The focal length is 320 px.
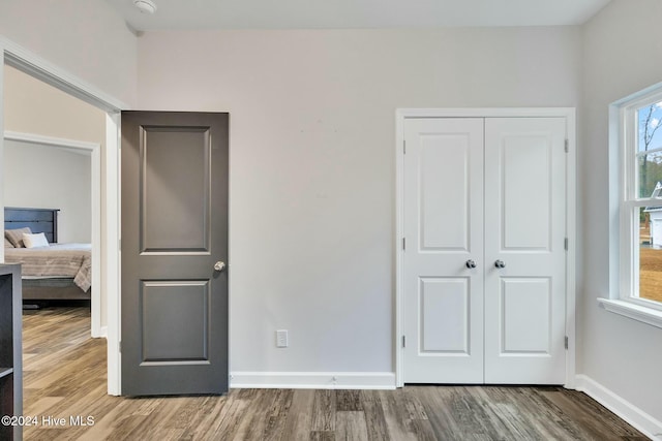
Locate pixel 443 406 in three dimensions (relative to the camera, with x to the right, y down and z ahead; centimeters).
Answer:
(75, 124, 214)

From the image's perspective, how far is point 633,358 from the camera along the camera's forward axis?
1.99 m

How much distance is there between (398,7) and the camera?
2.16m

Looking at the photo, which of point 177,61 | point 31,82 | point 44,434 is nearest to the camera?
point 44,434

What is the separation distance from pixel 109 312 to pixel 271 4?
2.40 m

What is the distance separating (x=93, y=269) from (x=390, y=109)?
3.45 m

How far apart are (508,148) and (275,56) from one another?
186cm

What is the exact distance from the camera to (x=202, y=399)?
226 cm

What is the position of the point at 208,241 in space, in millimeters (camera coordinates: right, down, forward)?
(-876, 148, 2301)

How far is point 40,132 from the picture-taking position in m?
3.26

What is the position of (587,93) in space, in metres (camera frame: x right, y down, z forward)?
(1.86, -0.92, 2.33)

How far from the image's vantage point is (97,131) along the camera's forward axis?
3.46 m

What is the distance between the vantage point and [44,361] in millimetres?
2816

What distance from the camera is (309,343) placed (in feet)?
7.90

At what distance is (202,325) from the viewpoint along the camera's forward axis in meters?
2.30

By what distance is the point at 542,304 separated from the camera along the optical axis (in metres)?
2.38

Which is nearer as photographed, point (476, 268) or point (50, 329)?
point (476, 268)

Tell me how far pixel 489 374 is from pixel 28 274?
5515 mm

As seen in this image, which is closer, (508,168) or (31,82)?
(508,168)

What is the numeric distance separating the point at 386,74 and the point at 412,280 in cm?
155

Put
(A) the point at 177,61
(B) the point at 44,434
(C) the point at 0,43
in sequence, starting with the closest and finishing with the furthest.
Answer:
(C) the point at 0,43
(B) the point at 44,434
(A) the point at 177,61

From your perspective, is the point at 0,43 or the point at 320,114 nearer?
the point at 0,43

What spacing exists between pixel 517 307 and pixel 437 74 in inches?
72.0
